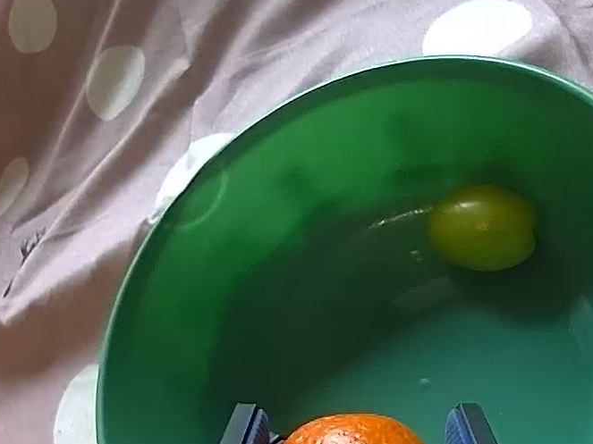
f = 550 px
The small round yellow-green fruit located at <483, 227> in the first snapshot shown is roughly 44 millimeters across.
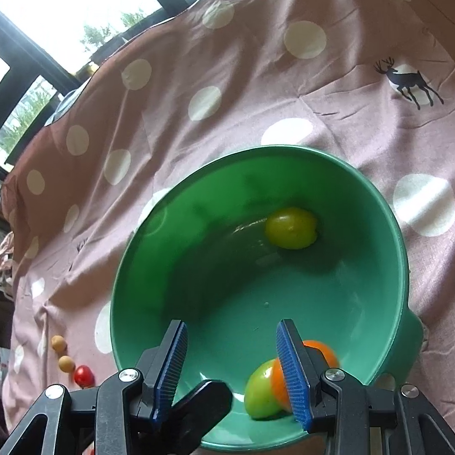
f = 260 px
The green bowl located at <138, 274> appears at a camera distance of 210 millimeters.
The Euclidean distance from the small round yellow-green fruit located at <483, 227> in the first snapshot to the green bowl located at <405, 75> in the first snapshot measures 65 millimeters.
